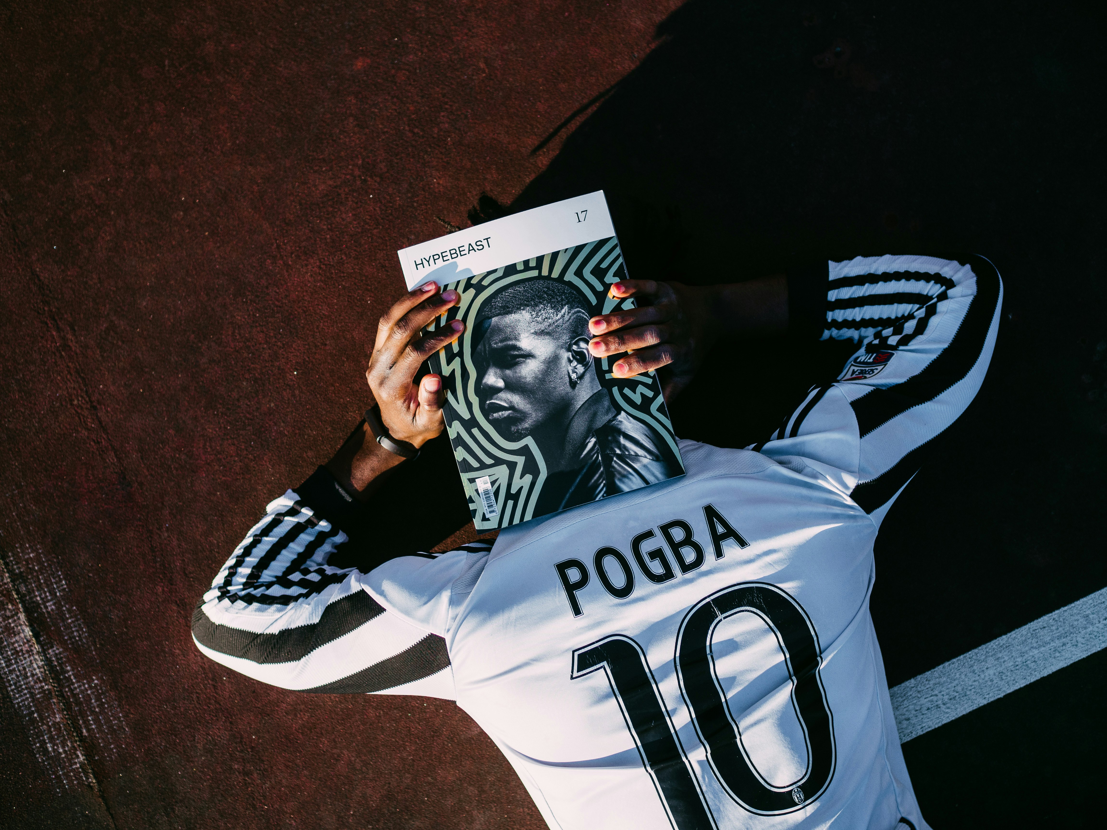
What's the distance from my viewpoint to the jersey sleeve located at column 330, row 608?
66.7 cm
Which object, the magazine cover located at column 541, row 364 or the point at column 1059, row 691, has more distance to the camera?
The point at column 1059, row 691
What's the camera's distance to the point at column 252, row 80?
84.1 cm
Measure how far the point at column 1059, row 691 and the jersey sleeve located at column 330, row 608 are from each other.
89.7 cm
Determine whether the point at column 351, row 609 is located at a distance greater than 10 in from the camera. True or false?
True
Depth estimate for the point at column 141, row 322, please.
84.7 cm
